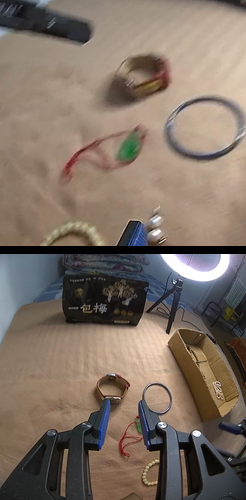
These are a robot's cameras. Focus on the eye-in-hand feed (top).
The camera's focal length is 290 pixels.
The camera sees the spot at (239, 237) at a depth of 18.3 cm.
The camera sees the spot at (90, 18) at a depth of 47.2 cm.
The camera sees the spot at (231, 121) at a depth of 25.2 cm.
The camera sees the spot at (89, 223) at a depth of 23.0 cm.
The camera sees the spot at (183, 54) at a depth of 34.1 cm.
